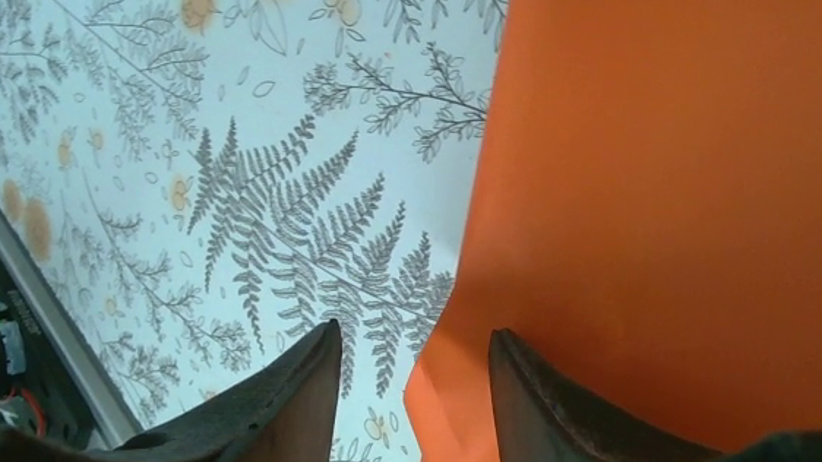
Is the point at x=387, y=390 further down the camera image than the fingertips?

yes

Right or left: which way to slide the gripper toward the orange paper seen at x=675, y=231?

right

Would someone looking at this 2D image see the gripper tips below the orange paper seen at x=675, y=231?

yes

